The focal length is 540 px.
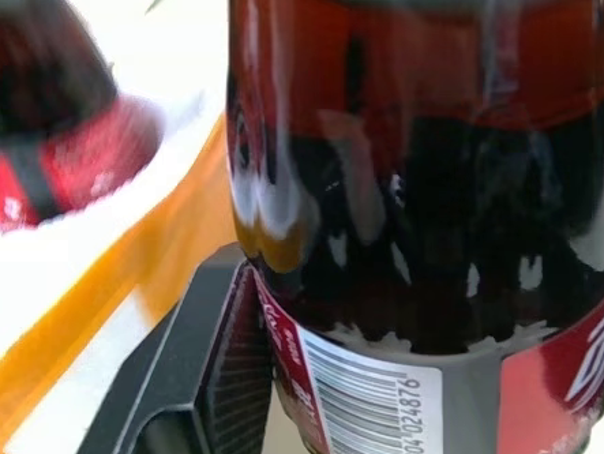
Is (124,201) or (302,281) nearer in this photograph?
(302,281)

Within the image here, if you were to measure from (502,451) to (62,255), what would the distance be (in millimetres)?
83

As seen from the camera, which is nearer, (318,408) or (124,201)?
(318,408)

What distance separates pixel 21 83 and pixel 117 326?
0.179 ft

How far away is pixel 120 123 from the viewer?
0.127 meters

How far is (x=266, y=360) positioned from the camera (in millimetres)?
77

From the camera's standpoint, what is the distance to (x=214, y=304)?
0.070 metres

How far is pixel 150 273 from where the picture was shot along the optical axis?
111mm

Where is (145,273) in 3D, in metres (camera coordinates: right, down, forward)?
(-0.031, 0.009, 0.110)

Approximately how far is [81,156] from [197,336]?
0.073m

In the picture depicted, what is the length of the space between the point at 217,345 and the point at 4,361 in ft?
0.142

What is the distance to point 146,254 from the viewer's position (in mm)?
109

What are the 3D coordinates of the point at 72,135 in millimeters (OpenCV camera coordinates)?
(-50, -20, 122)

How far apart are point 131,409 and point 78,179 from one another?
76 mm

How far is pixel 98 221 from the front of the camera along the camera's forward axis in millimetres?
110

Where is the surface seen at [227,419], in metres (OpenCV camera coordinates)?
(-0.009, 0.022, 0.064)

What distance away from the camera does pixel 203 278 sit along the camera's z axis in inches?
3.02

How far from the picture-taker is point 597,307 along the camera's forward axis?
59mm

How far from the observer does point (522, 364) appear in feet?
0.188

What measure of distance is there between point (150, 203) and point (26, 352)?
0.035m
